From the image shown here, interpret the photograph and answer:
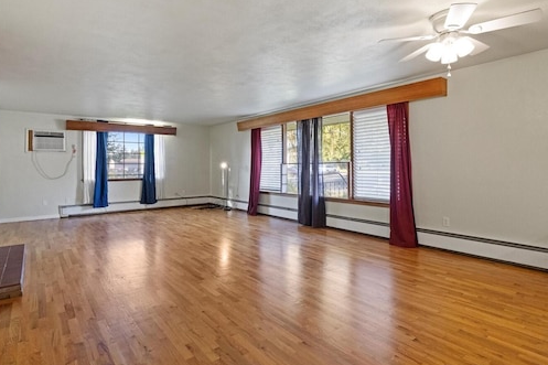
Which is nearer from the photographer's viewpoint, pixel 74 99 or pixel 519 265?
pixel 519 265

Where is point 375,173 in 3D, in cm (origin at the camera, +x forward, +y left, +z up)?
(526, -163, 15)

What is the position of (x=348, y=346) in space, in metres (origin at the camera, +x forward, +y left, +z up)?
(2.13, -0.48, -1.08)

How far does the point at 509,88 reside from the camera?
388 cm

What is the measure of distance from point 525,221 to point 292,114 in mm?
3961

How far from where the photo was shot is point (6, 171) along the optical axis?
6.08m

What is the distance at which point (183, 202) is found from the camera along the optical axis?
29.1 feet

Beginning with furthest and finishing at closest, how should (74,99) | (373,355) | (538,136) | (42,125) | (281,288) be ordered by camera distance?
(42,125), (74,99), (538,136), (281,288), (373,355)

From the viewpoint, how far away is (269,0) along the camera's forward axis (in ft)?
7.45

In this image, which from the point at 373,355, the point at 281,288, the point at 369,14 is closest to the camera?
the point at 373,355

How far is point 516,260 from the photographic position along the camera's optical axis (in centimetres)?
392

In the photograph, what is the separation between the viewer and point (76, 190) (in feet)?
22.9

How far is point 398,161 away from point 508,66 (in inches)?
65.1

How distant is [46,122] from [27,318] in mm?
5794

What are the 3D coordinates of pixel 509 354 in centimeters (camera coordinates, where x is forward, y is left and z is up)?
(212, -147, -108)

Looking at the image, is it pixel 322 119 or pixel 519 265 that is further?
pixel 322 119

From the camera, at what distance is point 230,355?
1973 mm

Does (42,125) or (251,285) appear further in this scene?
(42,125)

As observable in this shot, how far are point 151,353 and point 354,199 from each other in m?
4.29

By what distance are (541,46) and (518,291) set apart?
2.56m

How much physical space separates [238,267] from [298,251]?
3.42 ft

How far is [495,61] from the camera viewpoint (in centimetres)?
395

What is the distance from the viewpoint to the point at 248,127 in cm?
743
